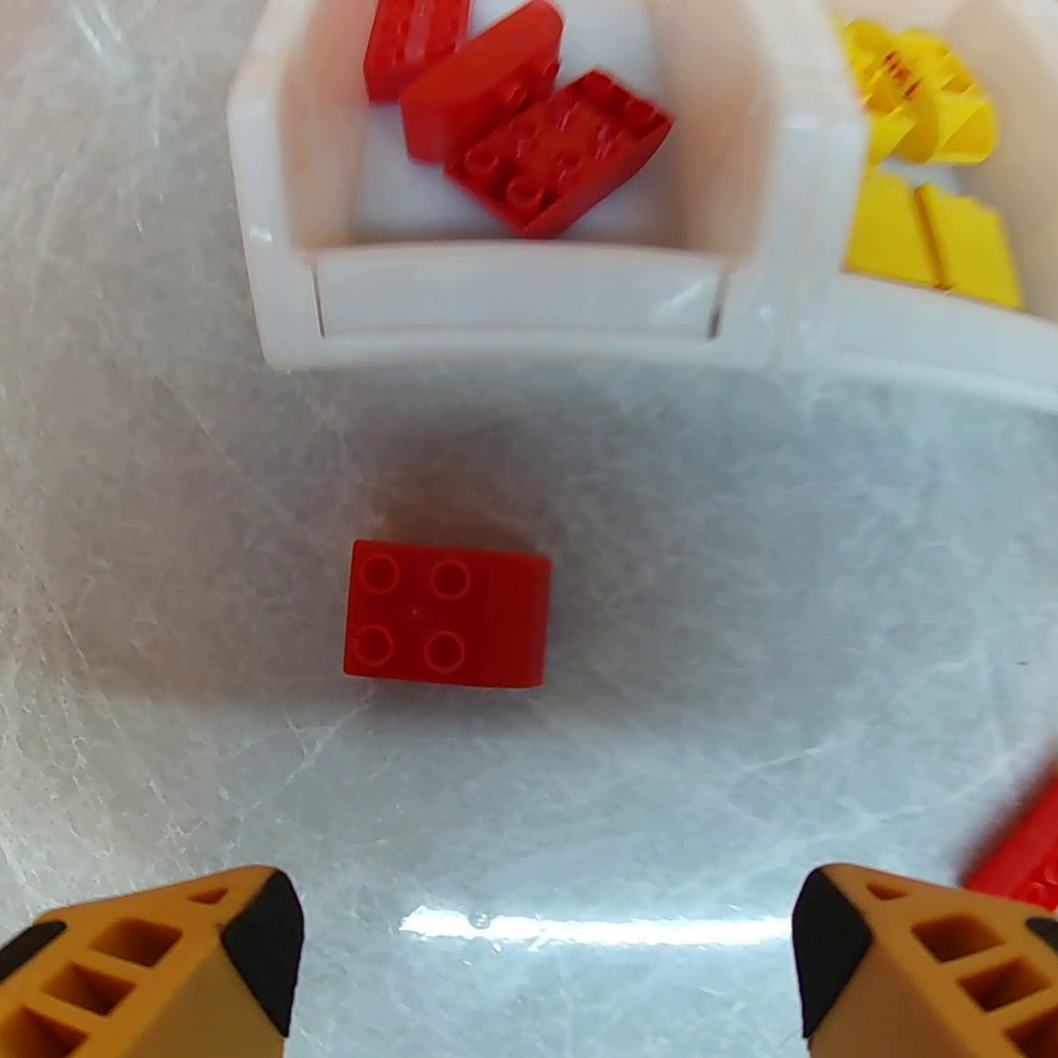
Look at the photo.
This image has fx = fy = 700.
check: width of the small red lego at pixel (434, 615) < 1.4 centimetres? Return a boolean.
False
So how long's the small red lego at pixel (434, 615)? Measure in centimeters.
4.8
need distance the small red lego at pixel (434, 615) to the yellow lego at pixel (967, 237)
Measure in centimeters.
18.8
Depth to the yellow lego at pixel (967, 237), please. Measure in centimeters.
15.8
